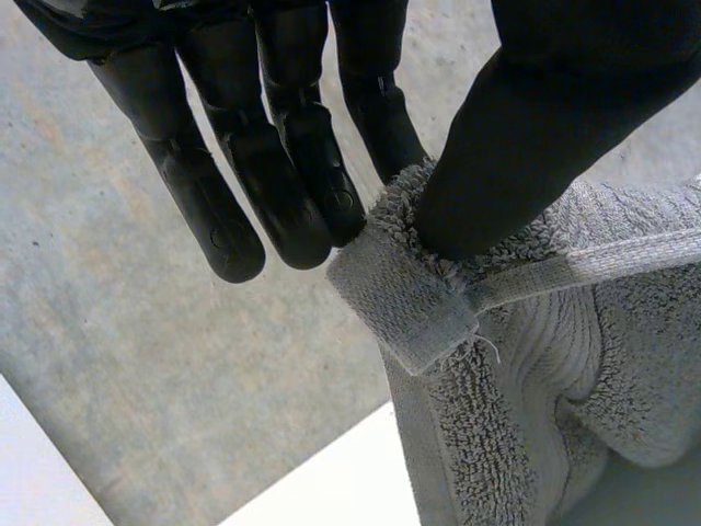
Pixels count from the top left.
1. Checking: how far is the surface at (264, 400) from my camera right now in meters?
approximately 0.631 m
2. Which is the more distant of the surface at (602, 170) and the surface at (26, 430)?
the surface at (602, 170)
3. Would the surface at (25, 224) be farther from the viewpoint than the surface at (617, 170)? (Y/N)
N
